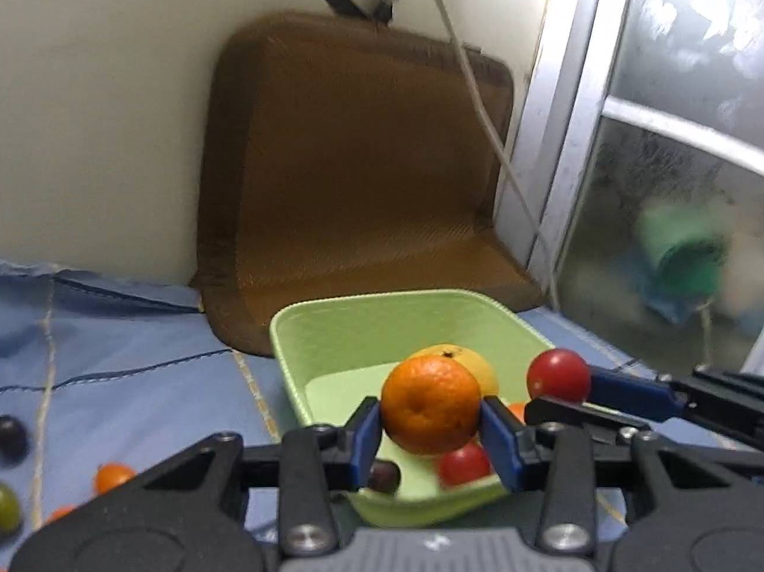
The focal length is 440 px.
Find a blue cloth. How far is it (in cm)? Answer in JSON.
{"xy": [133, 372], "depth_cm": 26.2}
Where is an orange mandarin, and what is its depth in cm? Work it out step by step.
Position in the image: (429, 404)
Endpoints: (431, 354), (431, 456)
Size in pixels = 456 − 354 = 102 px
True size ≈ 3.4 cm
Distance from the camera = focal length × true size ÷ size in pixels = 440 × 3.4 ÷ 102 = 14.7 cm
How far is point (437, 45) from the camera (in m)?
0.41
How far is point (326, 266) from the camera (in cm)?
44.9
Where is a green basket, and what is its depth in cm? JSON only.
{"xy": [333, 331], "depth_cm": 30.4}
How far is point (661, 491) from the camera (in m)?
0.07
